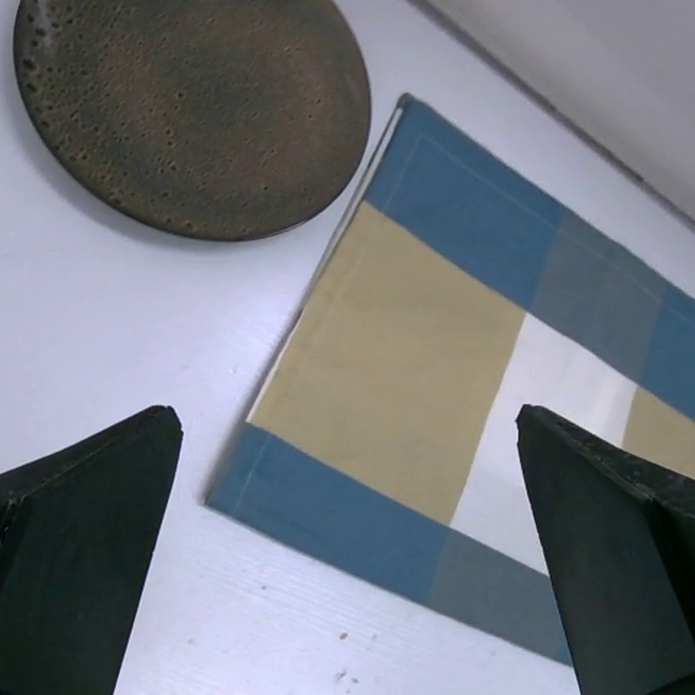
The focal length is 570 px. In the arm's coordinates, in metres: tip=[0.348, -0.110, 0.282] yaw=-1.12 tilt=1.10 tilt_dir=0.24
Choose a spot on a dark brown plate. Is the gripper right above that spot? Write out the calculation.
Dark brown plate: at (212, 116)
Where the gripper would land: (217, 439)
Gap right in the image ~ -0.013 m
Gap up in the image ~ 0.232 m
Image right, in the arm's axes = (cos(yaw), sin(yaw)) = (cos(-1.12), sin(-1.12)) = (0.436, -0.900)
Image up, in the arm's axes = (-sin(yaw), cos(yaw)) = (0.900, 0.436)
Move = gap right * image right + gap up * image up = -0.013 * (0.436, -0.900) + 0.232 * (0.900, 0.436) = (0.203, 0.113) m
New position = tip + move = (0.348, -0.110) + (0.203, 0.113) = (0.551, 0.003) m
Distance to move = sqrt(0.203**2 + 0.113**2) = 0.232 m
Lined up (within 0.02 m)? 0.232 >= 0.02, so no
